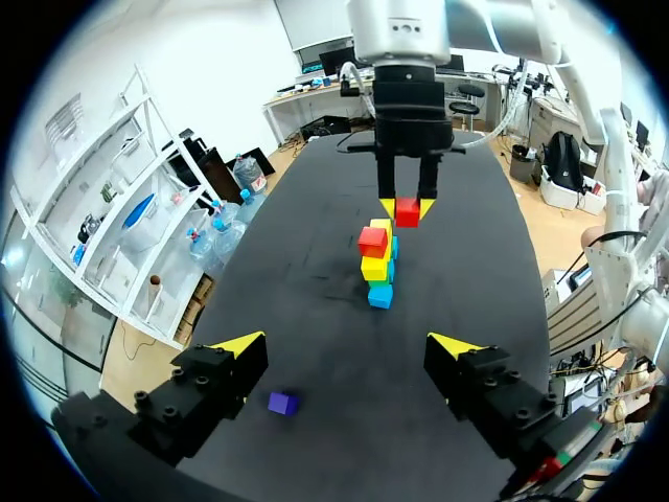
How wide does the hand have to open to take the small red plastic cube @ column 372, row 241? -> 3.6 centimeters.
